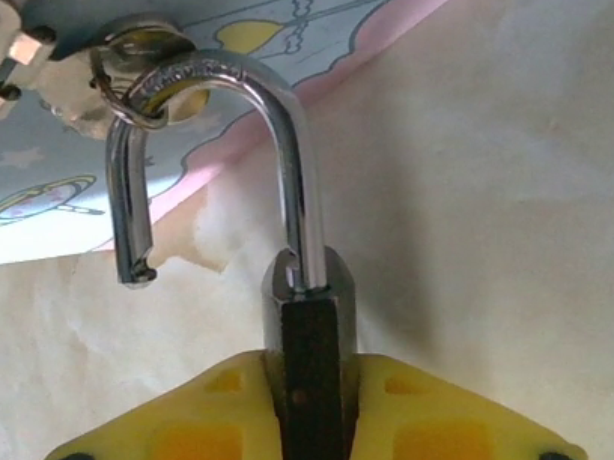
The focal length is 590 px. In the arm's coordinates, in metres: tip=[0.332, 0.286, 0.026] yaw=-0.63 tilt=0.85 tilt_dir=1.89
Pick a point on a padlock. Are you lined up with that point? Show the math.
Padlock: at (313, 319)
Going straight down, the gripper lands at: (361, 365)
Gap right in the picture: about 0.014 m (measured parallel to the ground, though from here the point appears left of the landing spot)
Gap up in the picture: about 0.016 m
Picture right, in the arm's axes = (cos(yaw), sin(yaw)) = (cos(-0.63), sin(-0.63)) = (0.808, -0.589)
Picture up, in the arm's axes = (-sin(yaw), cos(yaw)) = (0.589, 0.808)
Move = gap right * picture right + gap up * picture up = 0.014 * (0.808, -0.589) + 0.016 * (0.589, 0.808) = (0.021, 0.005) m
New position = tip + move = (0.332, 0.286) + (0.021, 0.005) = (0.353, 0.291) m
Length of the move = sqrt(0.021^2 + 0.005^2) = 0.022 m
Lined up (within 0.02 m)? 0.022 >= 0.02, so no
